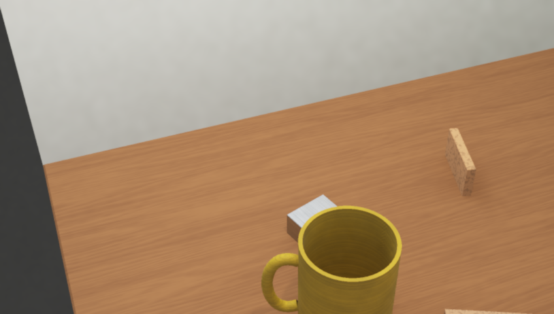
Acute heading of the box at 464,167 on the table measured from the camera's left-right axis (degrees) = 84
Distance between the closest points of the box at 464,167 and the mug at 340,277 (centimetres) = 17
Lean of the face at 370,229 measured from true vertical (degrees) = 0
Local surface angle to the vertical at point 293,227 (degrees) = 0
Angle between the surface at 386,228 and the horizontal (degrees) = 89
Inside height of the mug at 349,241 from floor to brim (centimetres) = 10
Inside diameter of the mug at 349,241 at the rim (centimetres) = 8
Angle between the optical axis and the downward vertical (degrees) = 49
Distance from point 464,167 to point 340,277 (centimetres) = 19
